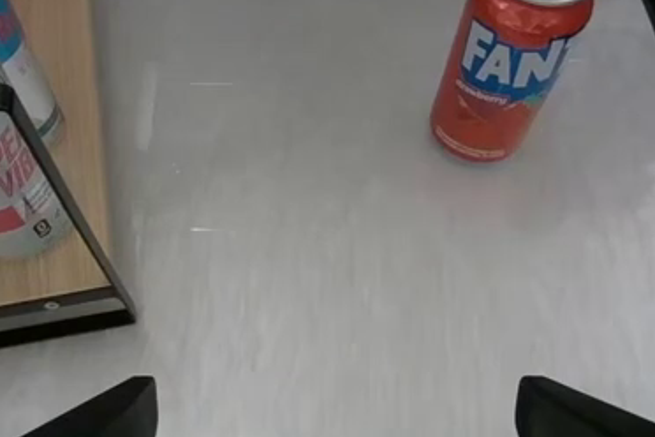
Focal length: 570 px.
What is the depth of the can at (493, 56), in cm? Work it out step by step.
Real size ≈ 6.0 cm
Opposite edges: (454, 43), (556, 77)
Apparent size = √((556 - 454)² + (77 - 43)²) = 108 px
Distance from the camera = focal length × real size / apparent size = 570 × 6.0 / 108 = 31.7 cm
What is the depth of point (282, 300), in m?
0.344
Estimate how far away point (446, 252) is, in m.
0.358
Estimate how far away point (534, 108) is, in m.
0.340
